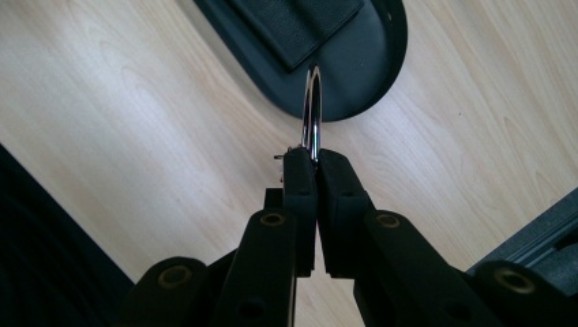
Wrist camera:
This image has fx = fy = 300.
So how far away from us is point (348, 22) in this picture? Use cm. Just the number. 29.2
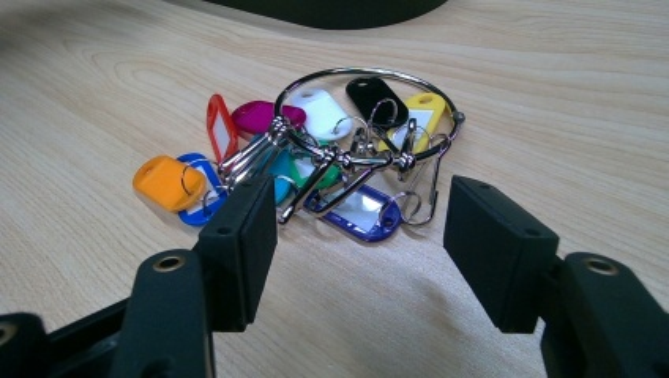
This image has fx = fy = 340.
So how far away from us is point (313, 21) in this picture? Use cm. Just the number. 23.0
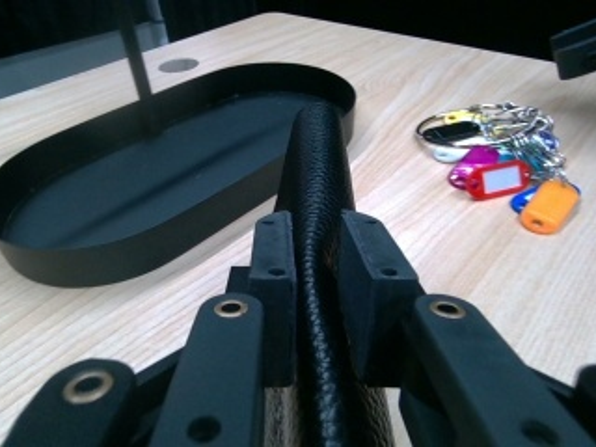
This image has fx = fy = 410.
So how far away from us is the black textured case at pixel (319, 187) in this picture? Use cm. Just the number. 14.2
